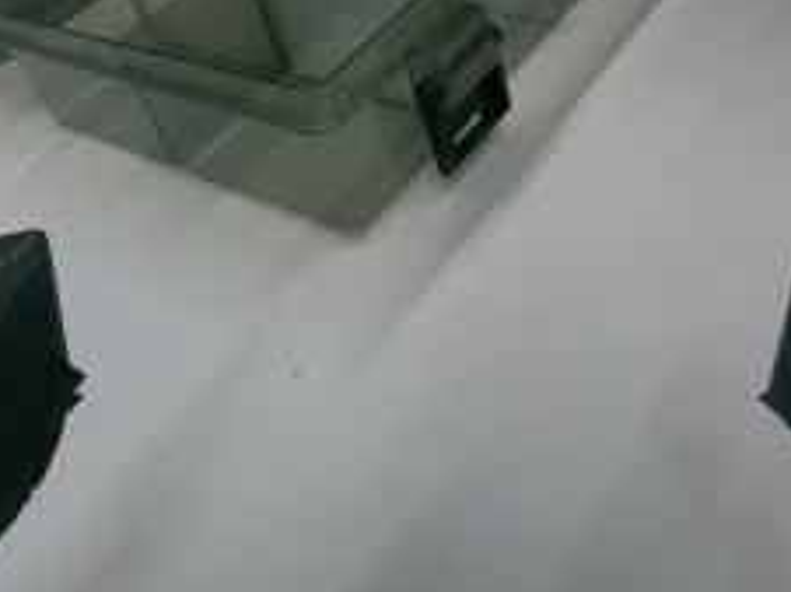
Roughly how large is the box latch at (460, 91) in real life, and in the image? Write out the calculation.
True span ≈ 3.1 cm
Endpoints: (449, 18), (470, 153)
Span in the image = √((470 - 449)² + (153 - 18)²) = 137 px
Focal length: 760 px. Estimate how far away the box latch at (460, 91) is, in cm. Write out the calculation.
Distance from the camera = focal length × true span / span in the image = 760 × 3.1 / 137 = 17.2 cm
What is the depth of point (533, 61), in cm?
20.9
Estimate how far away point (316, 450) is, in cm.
14.3
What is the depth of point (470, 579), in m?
0.121
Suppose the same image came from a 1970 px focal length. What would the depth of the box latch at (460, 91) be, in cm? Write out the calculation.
Distance from the camera = focal length × true span / span in the image = 1970 × 3.1 / 137 = 44.6 cm
